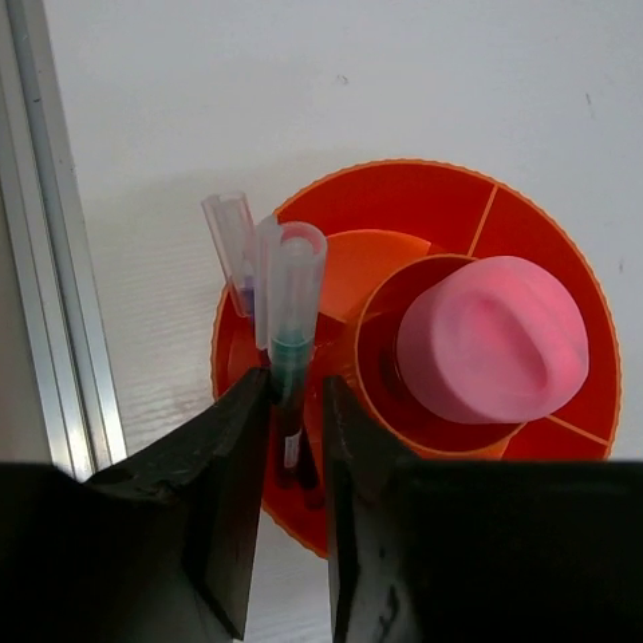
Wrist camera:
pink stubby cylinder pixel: (492, 340)
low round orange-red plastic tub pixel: (422, 181)
